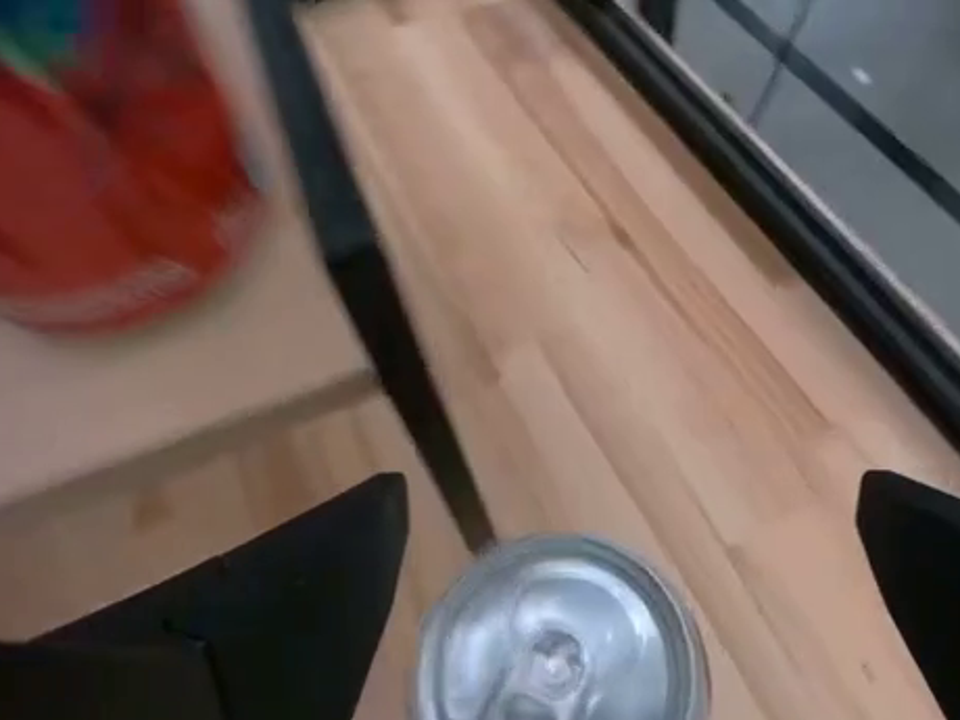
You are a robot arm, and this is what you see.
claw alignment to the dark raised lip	left 1.9 in / up 1.1 in
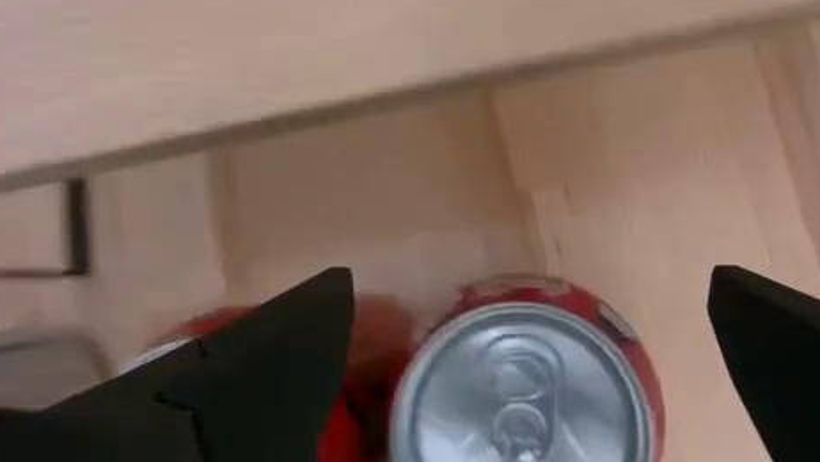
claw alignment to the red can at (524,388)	left 0.0 in / down 1.2 in
